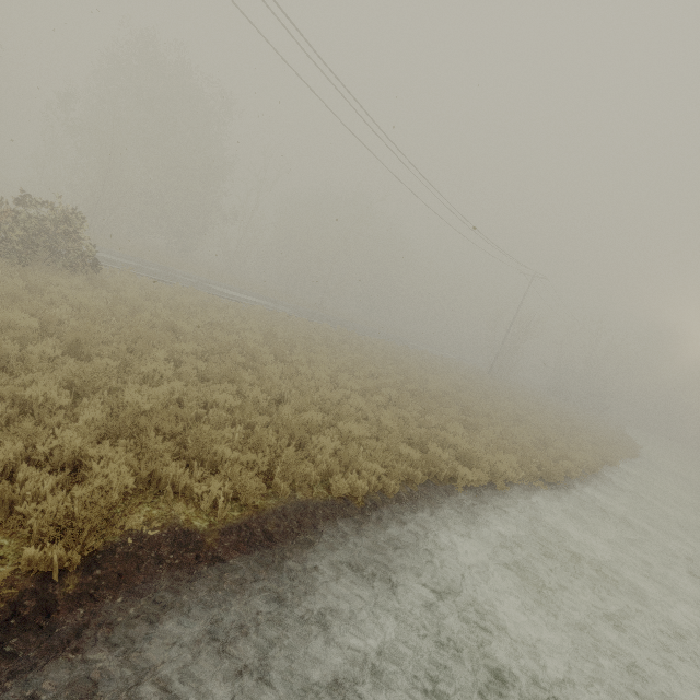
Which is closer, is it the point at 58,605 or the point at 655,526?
the point at 58,605

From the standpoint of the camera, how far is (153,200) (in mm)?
32531

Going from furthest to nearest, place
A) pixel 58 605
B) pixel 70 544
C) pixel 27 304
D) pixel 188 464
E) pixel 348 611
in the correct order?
1. pixel 27 304
2. pixel 188 464
3. pixel 348 611
4. pixel 70 544
5. pixel 58 605

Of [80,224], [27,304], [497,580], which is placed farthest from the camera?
[80,224]

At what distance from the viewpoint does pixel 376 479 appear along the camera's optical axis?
773 centimetres

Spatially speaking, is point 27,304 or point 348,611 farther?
point 27,304

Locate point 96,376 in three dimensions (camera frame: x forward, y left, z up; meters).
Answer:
(6.69, 4.84, -0.51)

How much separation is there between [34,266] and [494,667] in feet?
57.4

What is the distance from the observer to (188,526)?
15.6ft

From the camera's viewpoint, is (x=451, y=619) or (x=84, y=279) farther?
(x=84, y=279)

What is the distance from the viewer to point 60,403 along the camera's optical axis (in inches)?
220

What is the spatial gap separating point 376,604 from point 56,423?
5426mm

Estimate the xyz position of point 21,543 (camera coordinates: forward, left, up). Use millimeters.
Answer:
(3727, 3499, -2055)

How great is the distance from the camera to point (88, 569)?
12.3 ft

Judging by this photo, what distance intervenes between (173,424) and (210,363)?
12.9 ft

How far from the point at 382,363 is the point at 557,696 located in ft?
54.2

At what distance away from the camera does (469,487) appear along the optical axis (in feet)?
31.0

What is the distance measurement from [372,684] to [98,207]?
114ft

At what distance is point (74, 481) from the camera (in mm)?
4746
